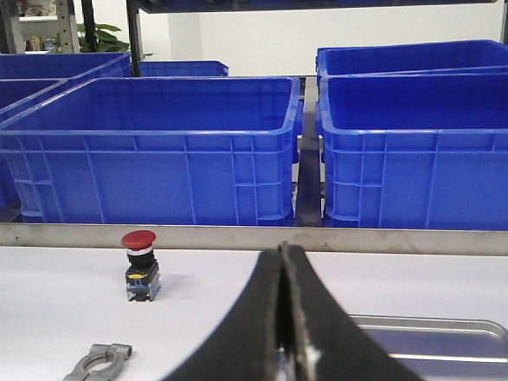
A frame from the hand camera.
| the tray seen at (441, 347) lateral position vs fingertips | Right: 15.5 cm. |
| required vertical gripper shift to the tray seen at (441, 347), wrist frame | Down: 23.7 cm. |
| TCP to the tray seen at (441, 347) along tool axis | 22.5 cm. |
